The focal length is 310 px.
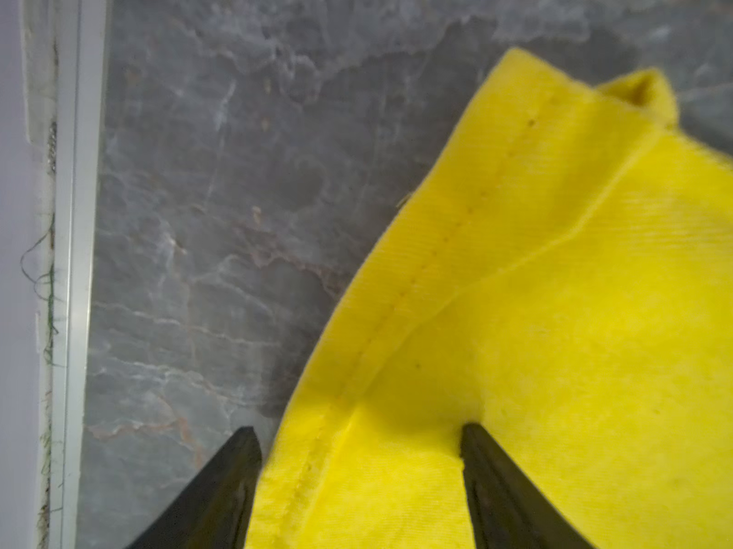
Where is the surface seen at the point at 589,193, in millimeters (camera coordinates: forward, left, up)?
(74, -52, 18)

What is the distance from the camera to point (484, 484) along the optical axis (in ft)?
0.269

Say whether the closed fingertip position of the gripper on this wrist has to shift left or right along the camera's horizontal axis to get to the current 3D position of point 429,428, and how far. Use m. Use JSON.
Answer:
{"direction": "right", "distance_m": 0.023}

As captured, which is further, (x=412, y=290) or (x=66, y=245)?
(x=66, y=245)

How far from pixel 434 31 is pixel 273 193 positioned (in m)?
0.053

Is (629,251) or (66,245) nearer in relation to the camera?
(629,251)

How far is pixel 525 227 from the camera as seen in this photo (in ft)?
0.254

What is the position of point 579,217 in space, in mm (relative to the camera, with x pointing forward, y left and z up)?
(76, -50, 13)

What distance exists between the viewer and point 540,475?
0.097 meters

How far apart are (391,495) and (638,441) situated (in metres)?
0.074

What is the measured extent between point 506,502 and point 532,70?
0.090 metres

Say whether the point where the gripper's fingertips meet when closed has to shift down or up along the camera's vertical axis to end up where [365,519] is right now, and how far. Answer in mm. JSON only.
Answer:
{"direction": "down", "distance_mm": 29}

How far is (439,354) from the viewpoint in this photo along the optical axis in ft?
0.289

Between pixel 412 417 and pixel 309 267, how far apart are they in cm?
5.2

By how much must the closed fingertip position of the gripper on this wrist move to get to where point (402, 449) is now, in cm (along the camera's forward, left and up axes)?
(0.2, -1.6, -0.2)

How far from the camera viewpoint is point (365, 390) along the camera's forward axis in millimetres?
91

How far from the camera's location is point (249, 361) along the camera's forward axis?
100 mm

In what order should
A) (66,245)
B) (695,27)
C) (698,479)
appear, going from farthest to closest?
(66,245), (698,479), (695,27)

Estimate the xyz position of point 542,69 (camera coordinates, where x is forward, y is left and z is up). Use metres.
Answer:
(0.069, -0.039, 0.042)

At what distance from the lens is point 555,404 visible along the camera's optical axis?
0.299ft

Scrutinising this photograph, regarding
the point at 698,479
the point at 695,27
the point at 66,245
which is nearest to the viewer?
the point at 695,27

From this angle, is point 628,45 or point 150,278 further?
point 150,278

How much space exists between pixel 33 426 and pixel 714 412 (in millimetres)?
311

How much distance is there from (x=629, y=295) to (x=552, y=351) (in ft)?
0.073

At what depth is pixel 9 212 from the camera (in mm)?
133

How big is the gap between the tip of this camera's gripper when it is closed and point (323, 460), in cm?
1.1

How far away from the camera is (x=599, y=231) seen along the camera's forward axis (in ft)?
0.255
